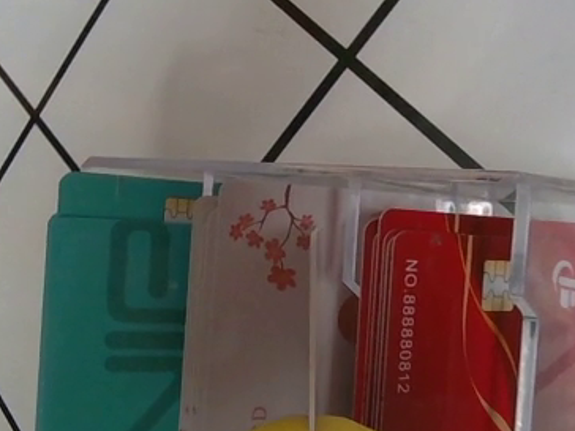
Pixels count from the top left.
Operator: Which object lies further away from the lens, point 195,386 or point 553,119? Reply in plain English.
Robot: Of point 195,386 and point 553,119, the camera is farther from point 553,119.
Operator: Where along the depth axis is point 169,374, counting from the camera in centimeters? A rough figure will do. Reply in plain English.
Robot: Looking through the camera, point 169,374 is about 14 centimetres away.
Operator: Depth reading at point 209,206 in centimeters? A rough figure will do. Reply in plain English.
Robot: The image puts point 209,206 at a depth of 14 centimetres.
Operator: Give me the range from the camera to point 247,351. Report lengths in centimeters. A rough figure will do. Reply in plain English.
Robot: Point 247,351 has a depth from the camera of 13 centimetres.
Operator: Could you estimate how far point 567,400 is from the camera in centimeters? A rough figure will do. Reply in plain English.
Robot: Point 567,400 is at a depth of 14 centimetres.
